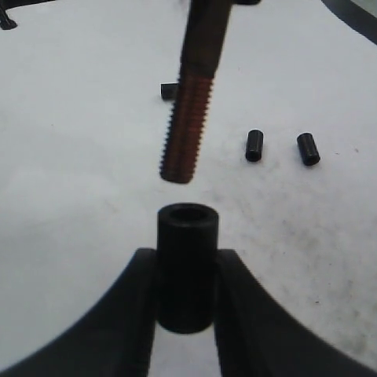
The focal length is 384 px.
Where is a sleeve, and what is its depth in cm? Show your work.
Position in the image: (186, 263)
Endpoints: (185, 333), (188, 203)
Apparent span = sqrt((188 - 185)**2 + (333 - 203)**2) = 130 px
True span ~ 3.7 cm
Distance = focal length * true span / apparent span = 384 * 3.7 / 130 = 10.9 cm
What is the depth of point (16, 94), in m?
0.473
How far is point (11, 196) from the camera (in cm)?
37.7
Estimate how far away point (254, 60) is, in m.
0.540
